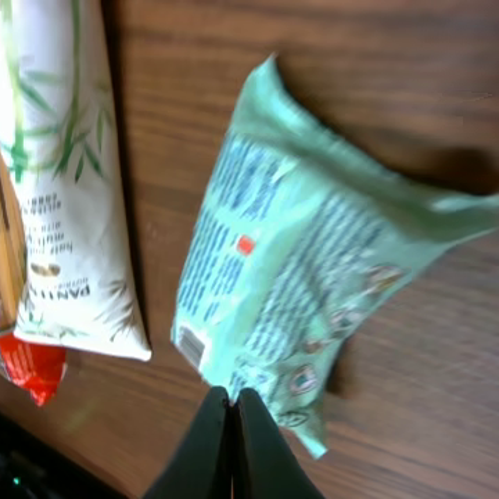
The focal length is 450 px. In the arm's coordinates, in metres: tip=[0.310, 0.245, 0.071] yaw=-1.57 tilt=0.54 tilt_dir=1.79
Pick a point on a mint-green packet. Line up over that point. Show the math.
Mint-green packet: pixel (322, 230)
Going straight down, the gripper lands at: (318, 289)
Offset right in the picture ≈ -0.002 m
Offset up in the picture ≈ 0.019 m
Picture right, in the arm's axes = (cos(yaw), sin(yaw)) = (cos(-1.57), sin(-1.57)) = (0.001, -1.000)
Picture up, in the arm's axes = (-sin(yaw), cos(yaw)) = (1.000, 0.001)
Move = offset right × picture right + offset up × picture up = -0.002 × (0.001, -1.000) + 0.019 × (1.000, 0.001) = (0.019, 0.002) m
Target = tip + move = (0.310, 0.245) + (0.019, 0.002) = (0.329, 0.247) m
Length of the move = √(0.019² + 0.002²) = 0.019 m
Lined up already (within 0.02 m)? 0.019 < 0.02, so yes
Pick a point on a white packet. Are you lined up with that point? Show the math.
White packet: pixel (35, 49)
Going straight down, the gripper lands at: (318, 289)
Offset right in the picture ≈ -0.095 m
Offset up in the picture ≈ 0.060 m
Picture right, in the arm's axes = (cos(yaw), sin(yaw)) = (cos(-1.57), sin(-1.57)) = (0.001, -1.000)
Picture up, in the arm's axes = (-sin(yaw), cos(yaw)) = (1.000, 0.001)
Move = offset right × picture right + offset up × picture up = -0.095 × (0.001, -1.000) + 0.060 × (1.000, 0.001) = (0.060, 0.095) m
Target = tip + move = (0.310, 0.245) + (0.060, 0.095) = (0.370, 0.340) m
Length of the move = √(0.060² + 0.095²) = 0.112 m
Lined up (within 0.02 m)? 0.112 ≥ 0.02, so no
